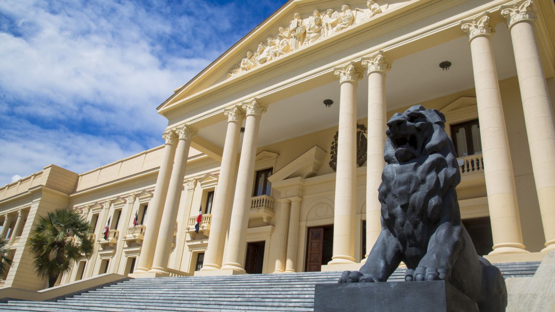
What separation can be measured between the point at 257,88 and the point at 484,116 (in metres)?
9.54

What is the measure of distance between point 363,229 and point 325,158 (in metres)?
4.11

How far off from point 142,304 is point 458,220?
9.48m

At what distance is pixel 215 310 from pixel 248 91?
1118cm

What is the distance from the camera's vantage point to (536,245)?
13359 mm

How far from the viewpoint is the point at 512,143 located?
15352 mm

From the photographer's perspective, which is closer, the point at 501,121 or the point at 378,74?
the point at 501,121

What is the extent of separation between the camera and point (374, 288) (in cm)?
331

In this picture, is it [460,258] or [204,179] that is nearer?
[460,258]

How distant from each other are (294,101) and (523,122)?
8917mm

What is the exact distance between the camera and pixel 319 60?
16.3 meters

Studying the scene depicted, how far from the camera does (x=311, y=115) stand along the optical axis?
20.5m

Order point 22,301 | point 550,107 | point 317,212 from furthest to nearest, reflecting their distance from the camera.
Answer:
point 317,212, point 22,301, point 550,107

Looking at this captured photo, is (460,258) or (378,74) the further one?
(378,74)

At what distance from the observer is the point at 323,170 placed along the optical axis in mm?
20844

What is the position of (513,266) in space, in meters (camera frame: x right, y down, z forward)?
(4.78, 2.23, 8.80)

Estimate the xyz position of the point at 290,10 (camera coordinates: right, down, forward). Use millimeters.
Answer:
(563, -6112, 18188)

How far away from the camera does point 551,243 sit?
9.12 meters

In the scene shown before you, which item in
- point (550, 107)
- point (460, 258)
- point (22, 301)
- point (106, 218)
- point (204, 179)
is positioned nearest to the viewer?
point (460, 258)

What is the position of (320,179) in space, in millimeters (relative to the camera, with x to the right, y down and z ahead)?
(2023, 1076, 20281)

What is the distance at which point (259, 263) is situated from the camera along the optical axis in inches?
882

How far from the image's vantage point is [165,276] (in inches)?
677

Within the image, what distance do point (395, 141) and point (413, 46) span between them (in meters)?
11.2
